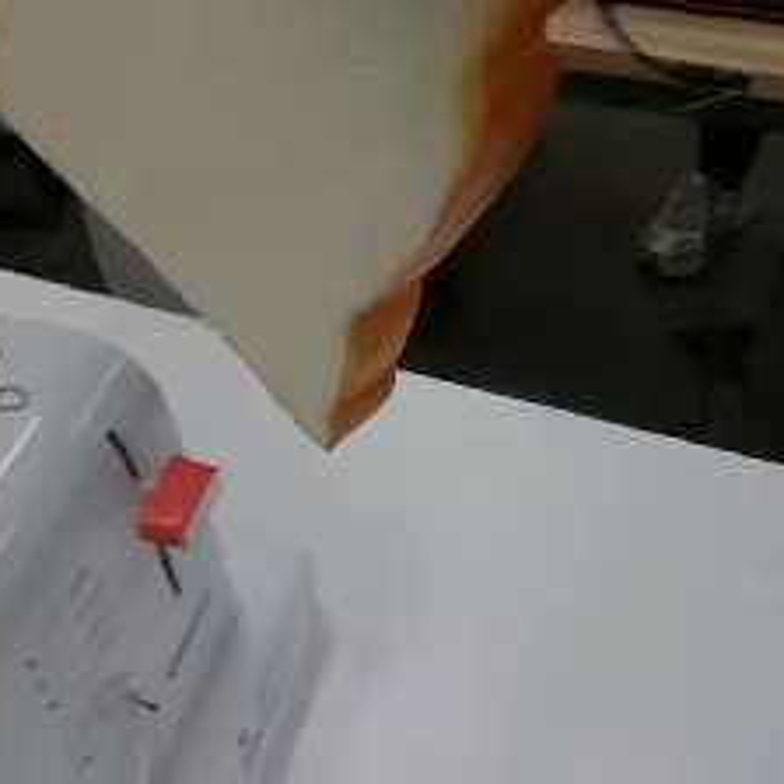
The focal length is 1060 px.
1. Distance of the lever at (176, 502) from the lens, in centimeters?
38.5 centimeters
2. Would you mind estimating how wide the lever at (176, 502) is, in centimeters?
2.0 centimeters
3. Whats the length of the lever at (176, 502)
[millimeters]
36 millimeters
